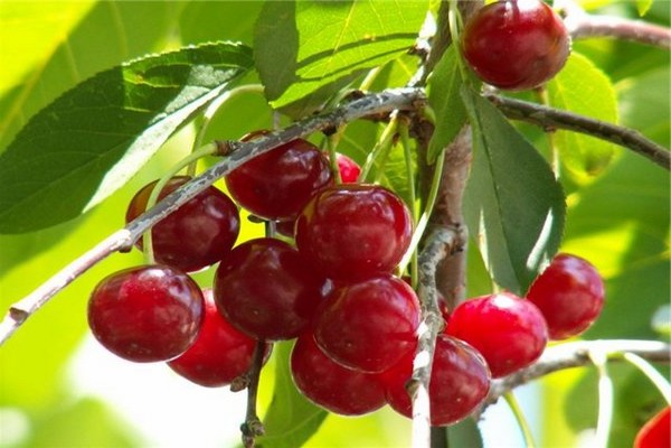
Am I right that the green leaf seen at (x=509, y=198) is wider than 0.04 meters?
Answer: No.
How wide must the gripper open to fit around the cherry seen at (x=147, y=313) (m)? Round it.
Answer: 0.02
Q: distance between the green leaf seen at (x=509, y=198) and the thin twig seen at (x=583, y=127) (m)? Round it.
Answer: 0.04
